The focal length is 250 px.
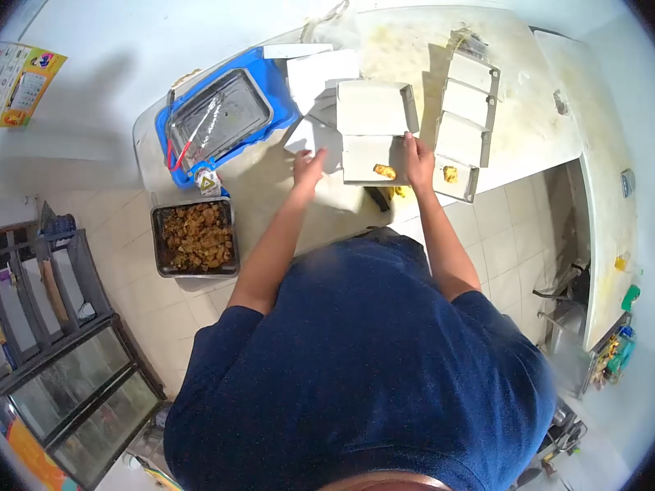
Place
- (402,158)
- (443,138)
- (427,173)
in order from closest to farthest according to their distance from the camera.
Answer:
(427,173)
(402,158)
(443,138)

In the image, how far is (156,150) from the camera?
27.01 inches

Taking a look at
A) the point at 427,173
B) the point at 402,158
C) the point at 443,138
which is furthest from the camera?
the point at 443,138

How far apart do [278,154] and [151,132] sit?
1.652 feet

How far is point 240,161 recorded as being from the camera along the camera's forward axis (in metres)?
0.709

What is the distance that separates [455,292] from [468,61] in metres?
0.706

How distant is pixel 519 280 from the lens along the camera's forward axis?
138.3 centimetres

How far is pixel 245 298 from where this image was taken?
0.387 m

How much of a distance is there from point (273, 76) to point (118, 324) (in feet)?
7.449

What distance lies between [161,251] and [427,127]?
38.24 inches

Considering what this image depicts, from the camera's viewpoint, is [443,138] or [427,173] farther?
[443,138]

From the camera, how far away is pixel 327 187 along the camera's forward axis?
0.743 metres

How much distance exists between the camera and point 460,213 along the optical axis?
4.647 feet

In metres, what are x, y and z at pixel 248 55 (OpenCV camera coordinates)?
(-0.248, -0.600, 0.598)

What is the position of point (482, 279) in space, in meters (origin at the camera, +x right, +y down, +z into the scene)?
(1.040, 0.229, 1.444)

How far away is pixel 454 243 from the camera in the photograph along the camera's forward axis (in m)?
0.456

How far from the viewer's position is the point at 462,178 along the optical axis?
2.238 ft

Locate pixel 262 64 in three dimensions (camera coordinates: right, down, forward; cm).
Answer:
(-19.6, -55.7, 60.8)

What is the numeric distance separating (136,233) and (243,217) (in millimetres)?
1235

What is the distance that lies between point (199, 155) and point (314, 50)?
493 millimetres

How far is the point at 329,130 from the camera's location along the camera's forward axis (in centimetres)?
64.1
